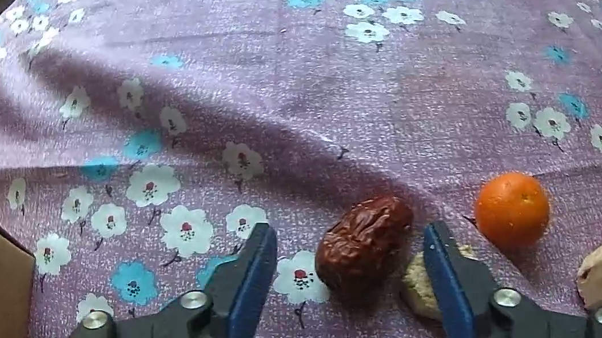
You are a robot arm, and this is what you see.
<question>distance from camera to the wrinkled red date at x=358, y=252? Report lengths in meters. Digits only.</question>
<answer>0.116</answer>
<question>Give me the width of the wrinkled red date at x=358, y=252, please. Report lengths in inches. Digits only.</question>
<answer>1.1</answer>
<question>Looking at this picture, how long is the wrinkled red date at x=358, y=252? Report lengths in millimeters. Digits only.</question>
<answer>42</answer>
